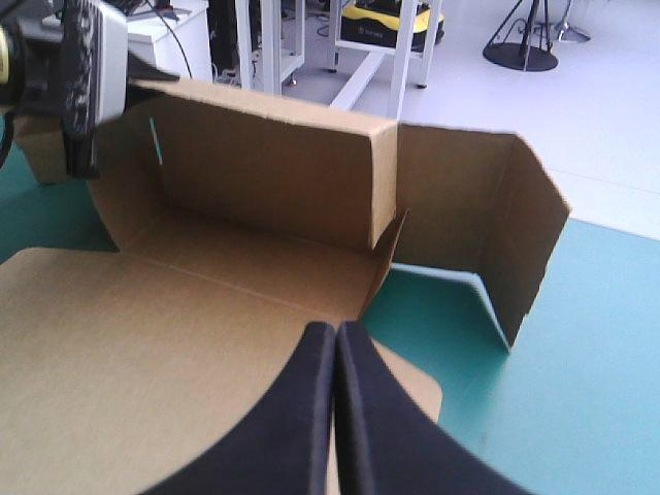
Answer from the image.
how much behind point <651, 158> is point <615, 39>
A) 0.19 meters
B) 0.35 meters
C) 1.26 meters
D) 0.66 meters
C
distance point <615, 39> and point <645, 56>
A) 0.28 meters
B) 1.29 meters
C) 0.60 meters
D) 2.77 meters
A
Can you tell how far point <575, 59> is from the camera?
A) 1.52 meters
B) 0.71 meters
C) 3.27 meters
C
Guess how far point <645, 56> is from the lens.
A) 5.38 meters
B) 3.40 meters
B
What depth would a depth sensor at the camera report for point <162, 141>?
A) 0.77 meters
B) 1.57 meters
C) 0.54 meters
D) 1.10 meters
C
